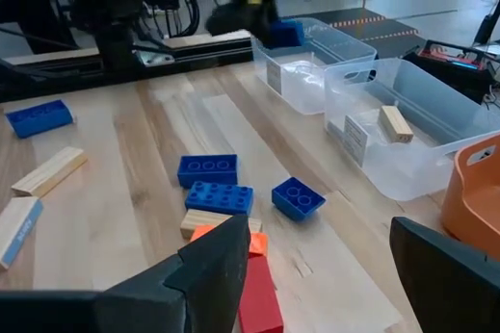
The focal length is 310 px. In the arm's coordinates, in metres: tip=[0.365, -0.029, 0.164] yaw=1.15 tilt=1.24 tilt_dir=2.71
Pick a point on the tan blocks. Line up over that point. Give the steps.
Tan blocks: at (46, 171)
Spot straight below the gripper: below the picture
Gap right in the picture ≈ -0.283 m
Gap up in the picture ≈ 0.196 m
Picture right, in the arm's axes = (cos(yaw), sin(yaw)) = (cos(1.15), sin(1.15)) = (0.408, 0.913)
Picture up, in the arm's axes = (-sin(yaw), cos(yaw)) = (-0.913, 0.408)
Move = gap right × picture right + gap up × picture up = -0.283 × (0.408, 0.913) + 0.196 × (-0.913, 0.408) = (-0.294, -0.178) m
New position = tip + move = (0.365, -0.029) + (-0.294, -0.178) = (0.071, -0.207) m
Distance to move = √((-0.294)² + (-0.178)²) = 0.344 m
Already lined up (within 0.02 m)? 0.344 ≥ 0.02, so no
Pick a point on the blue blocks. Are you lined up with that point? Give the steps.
Blue blocks: at (212, 188)
Spot straight below the gripper: below the picture
Gap right in the picture ≈ -0.094 m
Gap up in the picture ≈ 0.177 m
Picture right, in the arm's axes = (cos(yaw), sin(yaw)) = (cos(1.15), sin(1.15)) = (0.408, 0.913)
Picture up, in the arm's axes = (-sin(yaw), cos(yaw)) = (-0.913, 0.408)
Move = gap right × picture right + gap up × picture up = -0.094 × (0.408, 0.913) + 0.177 × (-0.913, 0.408) = (-0.200, -0.014) m
New position = tip + move = (0.365, -0.029) + (-0.200, -0.014) = (0.165, -0.043) m
Distance to move = √((-0.200)² + (-0.014)²) = 0.200 m
Lined up (within 0.02 m)? 0.200 ≥ 0.02, so no
